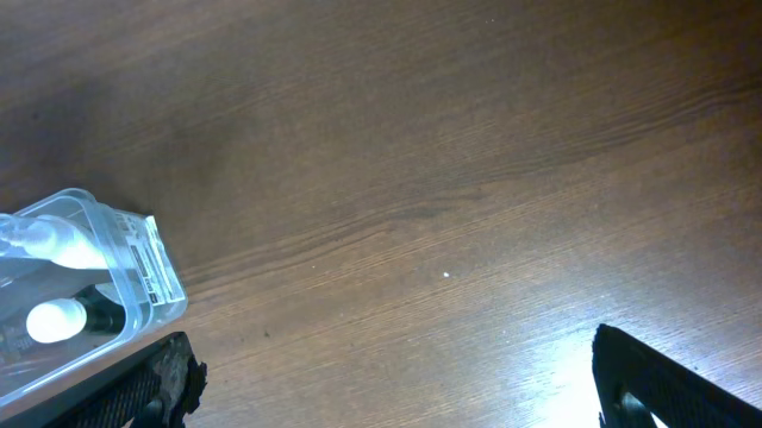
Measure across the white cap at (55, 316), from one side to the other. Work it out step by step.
Real size ~ 3.2 cm
Edge pixels: (51, 300), (61, 340)
Size in pixels = sqrt((61 - 51)**2 + (340 - 300)**2) = 41 px
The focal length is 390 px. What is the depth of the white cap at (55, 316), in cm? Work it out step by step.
Distance = focal length * real size / size in pixels = 390 * 3.2 / 41 = 30.4 cm
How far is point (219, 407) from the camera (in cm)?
38.1
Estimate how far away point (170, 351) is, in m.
0.08
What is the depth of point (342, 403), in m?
0.38
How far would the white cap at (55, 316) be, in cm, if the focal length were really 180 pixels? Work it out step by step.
Distance = focal length * real size / size in pixels = 180 * 3.2 / 41 = 14.0 cm
